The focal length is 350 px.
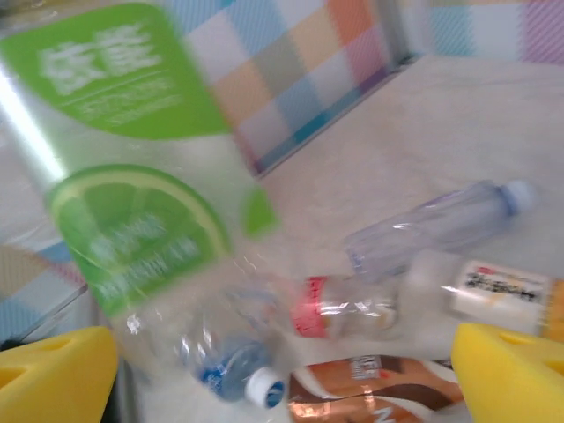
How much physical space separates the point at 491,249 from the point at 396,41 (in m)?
0.534

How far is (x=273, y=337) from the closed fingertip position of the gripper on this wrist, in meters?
0.314

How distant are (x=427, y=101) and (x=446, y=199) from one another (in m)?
0.271

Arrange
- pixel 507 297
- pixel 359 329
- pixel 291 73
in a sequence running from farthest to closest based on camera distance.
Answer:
pixel 291 73 > pixel 359 329 > pixel 507 297

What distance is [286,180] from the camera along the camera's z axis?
591 mm

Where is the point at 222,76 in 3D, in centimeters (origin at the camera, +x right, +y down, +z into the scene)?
(-9.8, -24.2, 61.1)

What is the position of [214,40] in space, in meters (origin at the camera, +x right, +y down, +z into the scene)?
(-0.106, -0.290, 0.579)

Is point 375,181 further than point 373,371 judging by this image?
Yes

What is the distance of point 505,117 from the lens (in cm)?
44.9

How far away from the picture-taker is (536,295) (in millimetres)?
240

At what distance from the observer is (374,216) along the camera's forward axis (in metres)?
0.441

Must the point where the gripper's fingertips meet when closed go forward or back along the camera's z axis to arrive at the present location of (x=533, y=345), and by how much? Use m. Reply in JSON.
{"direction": "back", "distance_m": 0.018}

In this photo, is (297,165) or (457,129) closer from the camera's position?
(457,129)

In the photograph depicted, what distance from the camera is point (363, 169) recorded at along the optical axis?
0.513 m

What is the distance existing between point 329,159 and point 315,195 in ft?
0.275

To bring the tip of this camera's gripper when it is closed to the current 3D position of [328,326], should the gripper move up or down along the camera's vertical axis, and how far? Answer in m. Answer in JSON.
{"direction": "down", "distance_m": 0.069}

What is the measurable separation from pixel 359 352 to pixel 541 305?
0.157 m

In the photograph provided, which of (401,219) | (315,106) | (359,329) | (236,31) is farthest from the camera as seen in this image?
(315,106)

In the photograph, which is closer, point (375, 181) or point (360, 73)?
point (375, 181)

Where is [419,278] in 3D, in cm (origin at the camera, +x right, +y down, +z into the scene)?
(12.2, 5.7, 29.7)

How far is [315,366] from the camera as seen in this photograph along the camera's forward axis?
283mm

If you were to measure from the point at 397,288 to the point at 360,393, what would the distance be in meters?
0.101

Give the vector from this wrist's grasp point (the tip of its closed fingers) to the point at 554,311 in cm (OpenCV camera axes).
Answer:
(18.4, 3.1, 13.7)

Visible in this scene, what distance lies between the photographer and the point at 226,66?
606mm

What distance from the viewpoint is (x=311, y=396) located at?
262mm

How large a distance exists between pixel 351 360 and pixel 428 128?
0.372 meters

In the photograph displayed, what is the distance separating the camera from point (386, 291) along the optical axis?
31.2 cm
